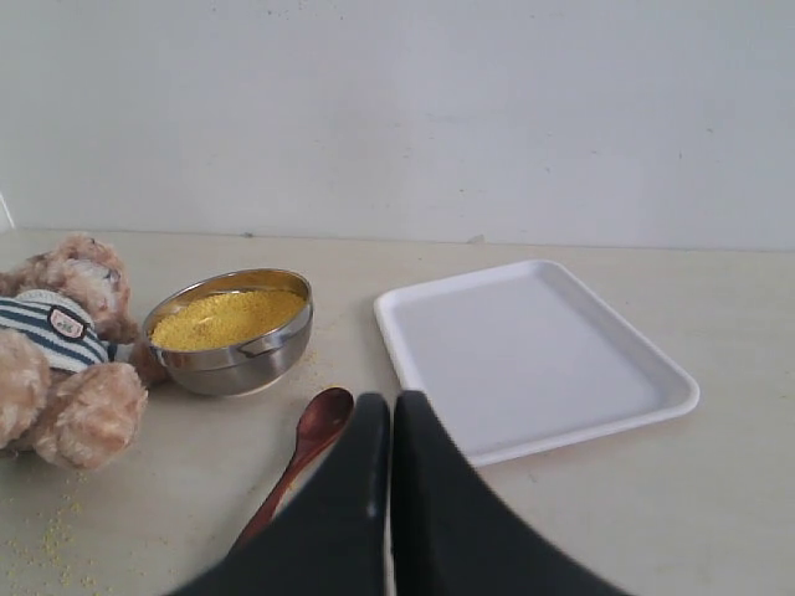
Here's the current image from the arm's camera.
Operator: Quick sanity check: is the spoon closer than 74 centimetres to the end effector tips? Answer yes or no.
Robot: Yes.
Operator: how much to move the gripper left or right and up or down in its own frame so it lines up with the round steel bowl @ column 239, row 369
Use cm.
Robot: Left by 11.4 centimetres, down by 15.8 centimetres.
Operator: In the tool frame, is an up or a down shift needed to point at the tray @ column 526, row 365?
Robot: Down.
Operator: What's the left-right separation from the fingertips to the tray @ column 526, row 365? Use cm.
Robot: Right by 10.9 centimetres.
